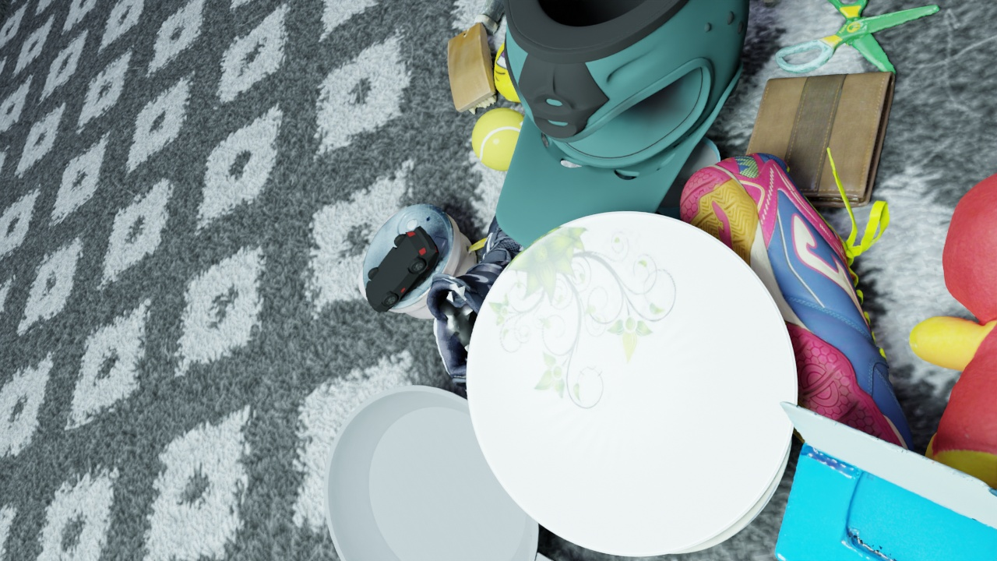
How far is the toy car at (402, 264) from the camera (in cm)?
68.9
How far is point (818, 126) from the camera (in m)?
0.559
